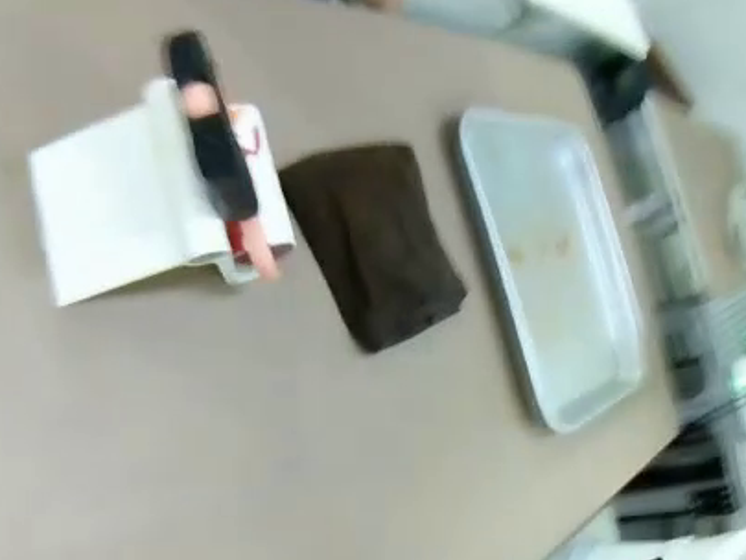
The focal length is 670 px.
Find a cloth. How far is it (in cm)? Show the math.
Position in the image: (358, 198)
Edges: (340, 152), (415, 334)
Size in pixels = sqrt((415 - 340)^2 + (334 - 152)^2) = 197 px
Physical size ≈ 17.0 cm
Depth = focal length * physical size / size in pixels = 670 * 17.0 / 197 = 57.8 cm
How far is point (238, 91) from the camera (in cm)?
48.9
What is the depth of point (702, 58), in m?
3.155
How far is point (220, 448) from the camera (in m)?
0.431
